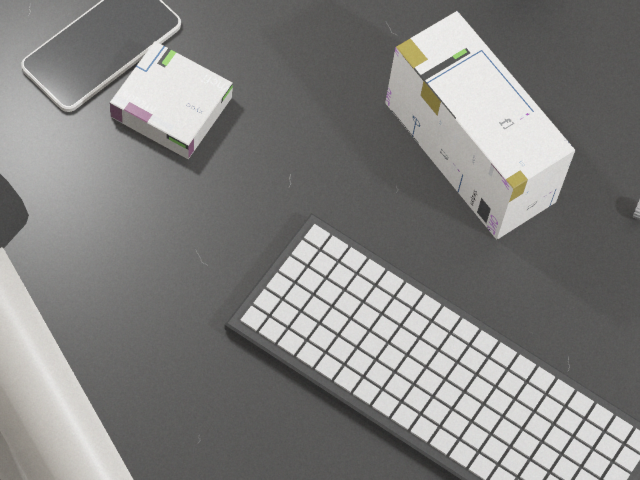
* **longest extent of the box @ <478, 124> (metres):** 0.19
* **the phone @ <98, 49> to the box @ <478, 124> straight line (metres):** 0.36
